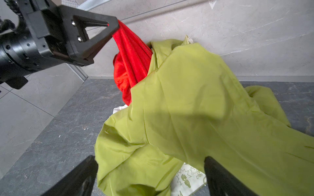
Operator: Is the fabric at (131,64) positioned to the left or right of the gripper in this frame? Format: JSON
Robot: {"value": "left"}
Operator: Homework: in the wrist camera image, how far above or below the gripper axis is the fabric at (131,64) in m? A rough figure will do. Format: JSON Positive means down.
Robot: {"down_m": -0.04}
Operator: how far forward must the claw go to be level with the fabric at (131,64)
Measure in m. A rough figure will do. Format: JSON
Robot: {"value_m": 0.17}
